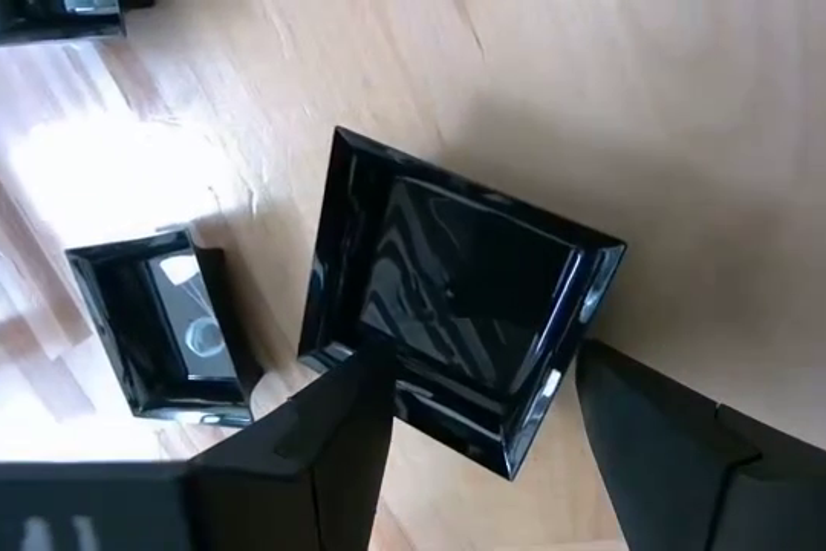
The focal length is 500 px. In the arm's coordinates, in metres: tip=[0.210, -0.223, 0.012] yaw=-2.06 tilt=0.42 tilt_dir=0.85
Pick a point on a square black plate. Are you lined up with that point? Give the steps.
Square black plate: at (461, 277)
Spot straight below the gripper: (501, 356)
Offset right in the image: about -0.009 m
Offset up in the image: about 0.018 m
Image right, in the arm's axes = (cos(yaw), sin(yaw)) = (cos(-2.06), sin(-2.06)) = (-0.470, -0.883)
Image up, in the arm's axes = (-sin(yaw), cos(yaw)) = (0.883, -0.470)
Move = offset right * image right + offset up * image up = -0.009 * (-0.470, -0.883) + 0.018 * (0.883, -0.470) = (0.020, -0.001) m
Target = tip + move = (0.210, -0.223) + (0.020, -0.001) = (0.230, -0.224) m
Distance to move = sqrt(0.020^2 + (-0.001)^2) = 0.02002 m
Lined up (within 0.02 m)? 0.02002 >= 0.02, so no
